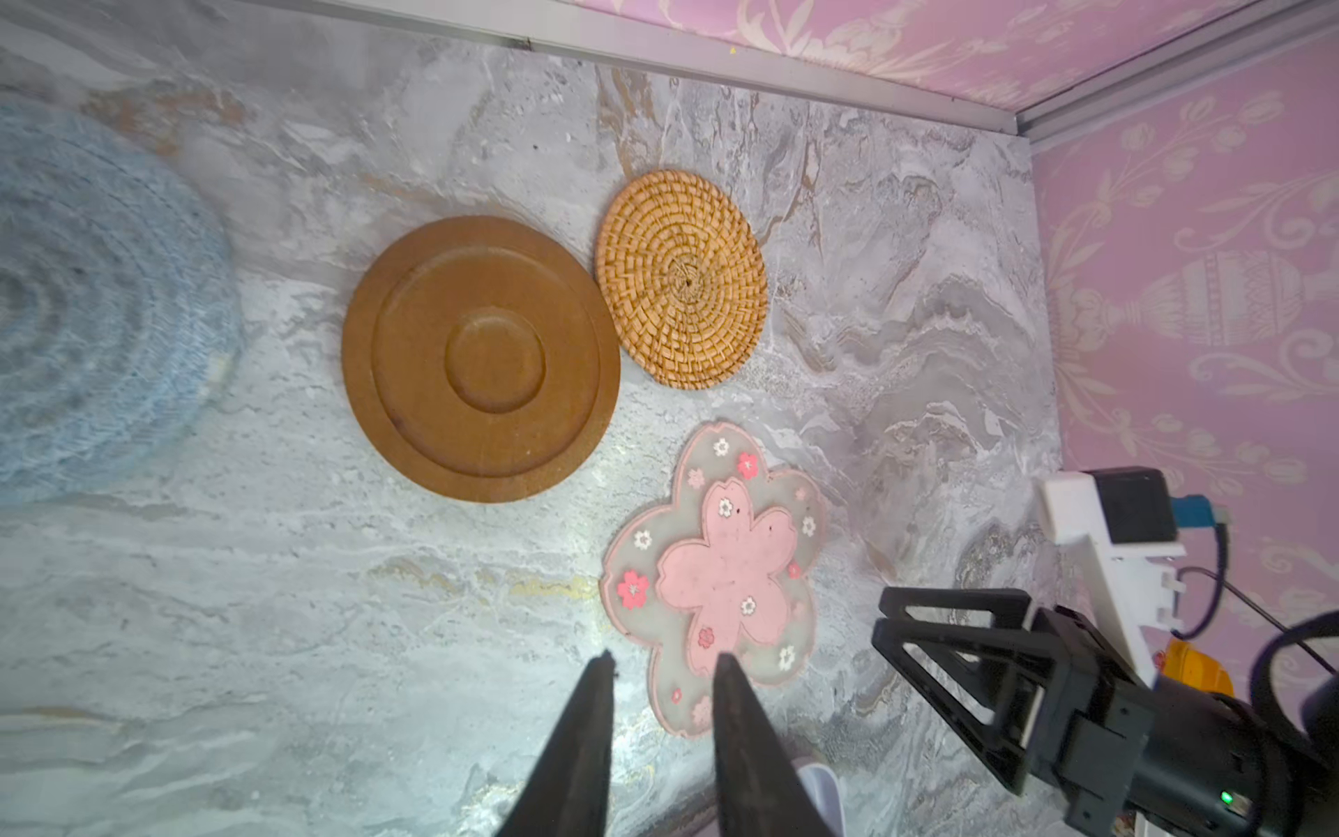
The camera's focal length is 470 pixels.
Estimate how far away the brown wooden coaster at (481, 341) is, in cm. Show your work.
True span ≈ 10.8 cm
Edge pixels: (342, 359), (619, 359)
Apparent span = 619 - 342 = 277 px
Distance = focal length · true span / apparent span = 470 · 10.8 / 277 = 18.3 cm
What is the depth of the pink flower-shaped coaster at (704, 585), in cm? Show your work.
True span ≈ 14.4 cm
Edge pixels: (648, 682), (805, 476)
Apparent span = √((805 - 648)² + (682 - 476)²) = 259 px
Distance = focal length · true span / apparent span = 470 · 14.4 / 259 = 26.1 cm
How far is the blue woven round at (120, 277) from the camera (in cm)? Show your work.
True span ≈ 9.6 cm
Edge pixels: (120, 137), (120, 475)
Apparent span = 475 - 137 = 338 px
Distance = focal length · true span / apparent span = 470 · 9.6 / 338 = 13.3 cm
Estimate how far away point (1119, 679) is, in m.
0.200
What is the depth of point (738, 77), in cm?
29.8
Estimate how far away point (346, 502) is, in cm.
17.5
